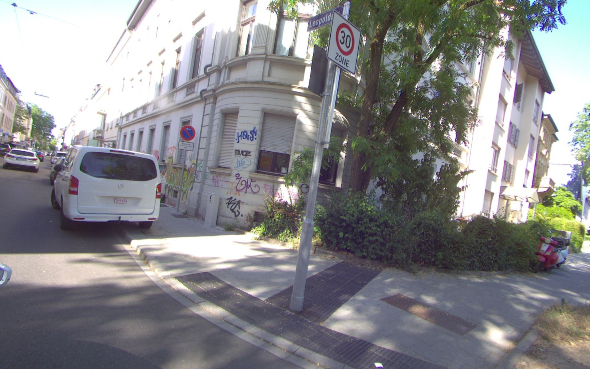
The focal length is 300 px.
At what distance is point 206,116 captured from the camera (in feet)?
36.3

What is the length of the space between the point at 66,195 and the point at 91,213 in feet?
1.92

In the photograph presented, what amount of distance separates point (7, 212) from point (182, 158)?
6328 millimetres

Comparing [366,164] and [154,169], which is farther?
[366,164]

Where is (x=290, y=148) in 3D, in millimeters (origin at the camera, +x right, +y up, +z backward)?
(-182, 1316, -9264)

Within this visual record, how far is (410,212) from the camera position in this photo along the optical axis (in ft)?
33.6

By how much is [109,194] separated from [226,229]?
3.27m

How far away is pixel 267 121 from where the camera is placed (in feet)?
30.6

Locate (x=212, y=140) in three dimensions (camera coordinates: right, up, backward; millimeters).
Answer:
(-2881, 1713, -10460)

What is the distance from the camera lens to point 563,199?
1305 inches

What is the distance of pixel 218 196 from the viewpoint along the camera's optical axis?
9332 mm

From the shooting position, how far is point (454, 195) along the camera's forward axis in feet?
28.7

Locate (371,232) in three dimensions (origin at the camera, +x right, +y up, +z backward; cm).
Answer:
(172, -86, -689)

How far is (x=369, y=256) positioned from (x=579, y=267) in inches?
489

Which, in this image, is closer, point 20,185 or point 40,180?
point 20,185

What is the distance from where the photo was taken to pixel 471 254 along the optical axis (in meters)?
7.52

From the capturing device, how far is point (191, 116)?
1228 centimetres

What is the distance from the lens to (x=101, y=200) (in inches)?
254

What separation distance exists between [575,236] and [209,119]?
28509mm

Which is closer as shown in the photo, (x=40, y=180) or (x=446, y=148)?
(x=446, y=148)

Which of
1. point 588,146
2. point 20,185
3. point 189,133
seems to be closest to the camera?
point 189,133

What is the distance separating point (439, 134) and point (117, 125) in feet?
95.8

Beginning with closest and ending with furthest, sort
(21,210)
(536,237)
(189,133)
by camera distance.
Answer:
(21,210) → (536,237) → (189,133)
